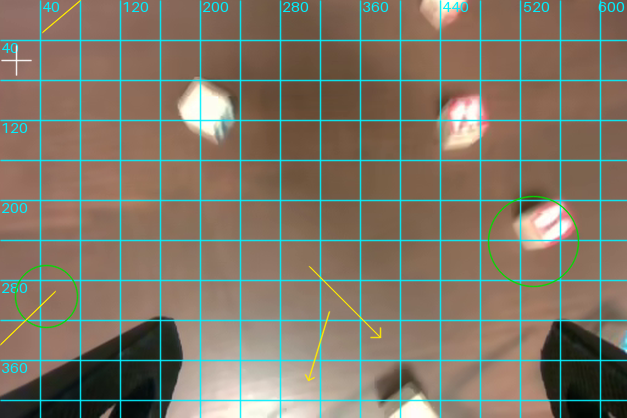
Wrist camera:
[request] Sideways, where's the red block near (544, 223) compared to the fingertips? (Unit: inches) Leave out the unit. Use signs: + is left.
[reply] -6.2
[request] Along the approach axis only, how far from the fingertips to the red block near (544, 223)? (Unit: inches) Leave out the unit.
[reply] 8.7
